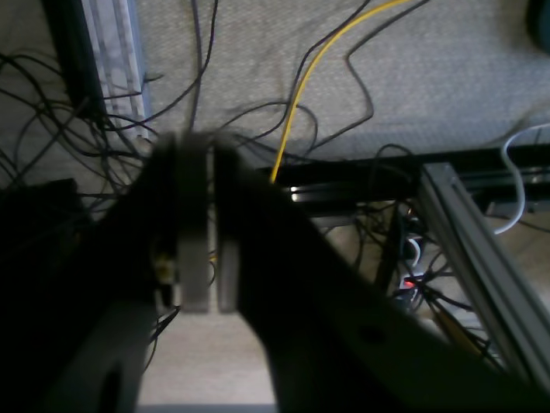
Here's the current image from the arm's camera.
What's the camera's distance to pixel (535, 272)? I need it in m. Roughly 1.125 m from the viewpoint.
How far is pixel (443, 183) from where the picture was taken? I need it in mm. Pixel (443, 183) sits about 783 mm away.
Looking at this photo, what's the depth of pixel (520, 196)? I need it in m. Pixel (520, 196) sits about 0.821 m away.
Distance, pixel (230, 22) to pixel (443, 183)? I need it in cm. Approximately 45.5 cm.
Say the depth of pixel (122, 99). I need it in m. Somewhere near 0.627 m.
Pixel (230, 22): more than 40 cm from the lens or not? Yep.
